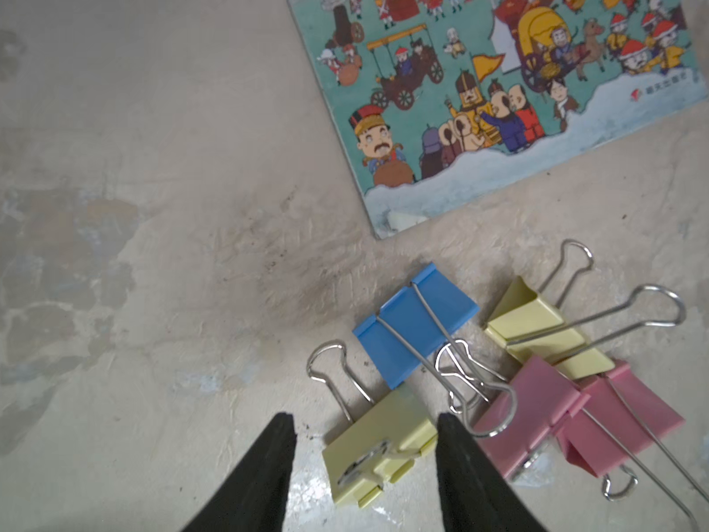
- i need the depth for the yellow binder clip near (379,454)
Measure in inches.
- 5.1 inches
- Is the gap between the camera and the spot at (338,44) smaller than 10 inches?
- yes
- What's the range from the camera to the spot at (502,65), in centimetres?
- 14.9 centimetres
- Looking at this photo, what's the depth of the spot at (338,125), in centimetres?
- 14.6 centimetres
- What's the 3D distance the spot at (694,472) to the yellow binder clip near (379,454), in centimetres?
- 19.5 centimetres
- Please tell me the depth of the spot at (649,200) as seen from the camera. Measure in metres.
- 0.163 metres
